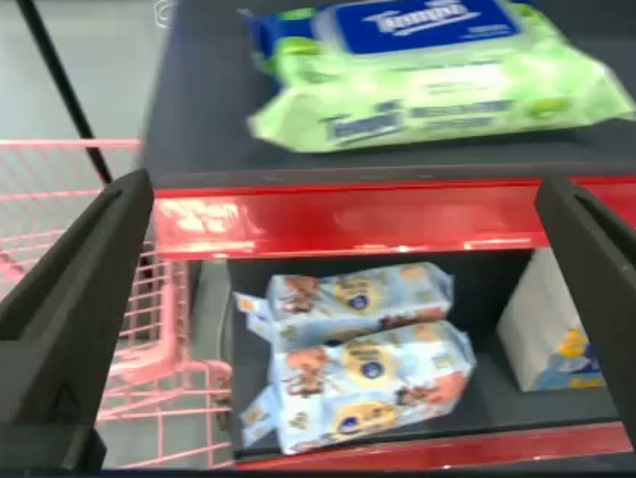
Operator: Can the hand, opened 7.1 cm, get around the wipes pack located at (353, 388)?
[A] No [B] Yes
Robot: A
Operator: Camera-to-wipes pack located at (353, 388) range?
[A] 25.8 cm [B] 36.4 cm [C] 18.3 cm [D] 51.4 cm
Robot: D
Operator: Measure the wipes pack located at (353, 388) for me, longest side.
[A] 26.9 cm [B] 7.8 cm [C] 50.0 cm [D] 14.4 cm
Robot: A
